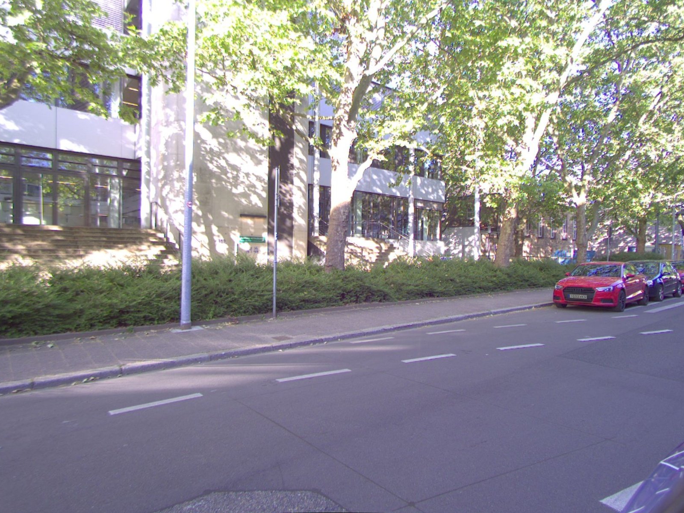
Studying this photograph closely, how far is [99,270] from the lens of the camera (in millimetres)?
8786

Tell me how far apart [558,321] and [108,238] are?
14.0 m

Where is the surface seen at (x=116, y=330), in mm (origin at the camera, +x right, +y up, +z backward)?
(-3928, -1235, -7304)

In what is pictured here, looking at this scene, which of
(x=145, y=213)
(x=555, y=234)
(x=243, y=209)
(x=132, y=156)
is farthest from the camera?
(x=555, y=234)

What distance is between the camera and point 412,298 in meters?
12.6

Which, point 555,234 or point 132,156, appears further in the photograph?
point 555,234

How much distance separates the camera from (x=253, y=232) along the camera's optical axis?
1802 cm

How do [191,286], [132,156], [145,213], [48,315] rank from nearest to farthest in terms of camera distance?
[48,315] < [191,286] < [145,213] < [132,156]

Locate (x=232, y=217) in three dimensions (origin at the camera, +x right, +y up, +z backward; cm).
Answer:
(-452, 156, -1737)

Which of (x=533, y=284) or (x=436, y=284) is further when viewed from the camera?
(x=533, y=284)

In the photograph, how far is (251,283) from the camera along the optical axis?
9603 millimetres

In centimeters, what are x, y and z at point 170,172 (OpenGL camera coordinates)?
(-667, 312, -1634)

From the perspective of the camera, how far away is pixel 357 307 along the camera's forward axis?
11.0 meters

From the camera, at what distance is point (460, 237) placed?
145 feet

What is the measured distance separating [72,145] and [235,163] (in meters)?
7.06

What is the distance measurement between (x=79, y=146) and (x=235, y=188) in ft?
23.2

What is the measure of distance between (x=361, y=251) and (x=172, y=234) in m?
8.88

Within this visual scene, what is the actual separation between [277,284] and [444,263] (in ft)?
26.3

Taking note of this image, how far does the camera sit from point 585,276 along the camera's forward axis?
42.0 feet

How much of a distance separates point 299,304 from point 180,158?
9.55 metres

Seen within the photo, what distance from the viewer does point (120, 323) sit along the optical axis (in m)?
7.57

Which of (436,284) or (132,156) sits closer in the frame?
(436,284)

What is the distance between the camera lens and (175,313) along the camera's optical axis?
8.08 meters
